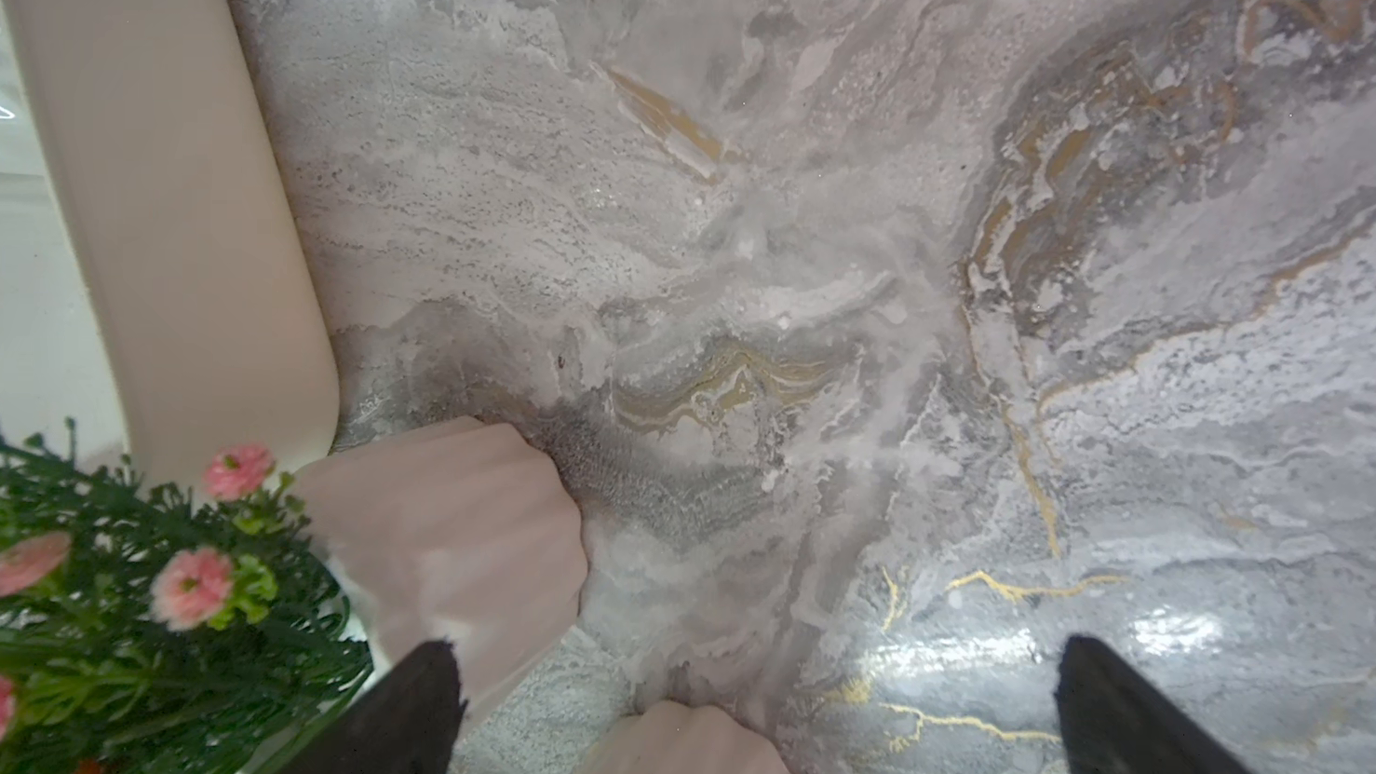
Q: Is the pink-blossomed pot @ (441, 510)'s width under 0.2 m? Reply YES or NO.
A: YES
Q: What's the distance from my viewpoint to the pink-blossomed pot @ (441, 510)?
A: 0.181 m
